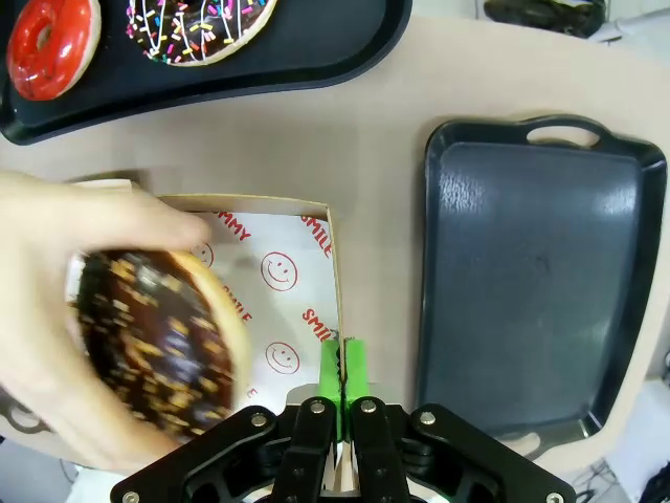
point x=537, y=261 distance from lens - 35.0 cm
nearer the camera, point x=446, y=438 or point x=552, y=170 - point x=446, y=438
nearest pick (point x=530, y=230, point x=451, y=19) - point x=451, y=19
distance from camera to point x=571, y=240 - 34.2 cm
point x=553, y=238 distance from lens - 34.2 cm
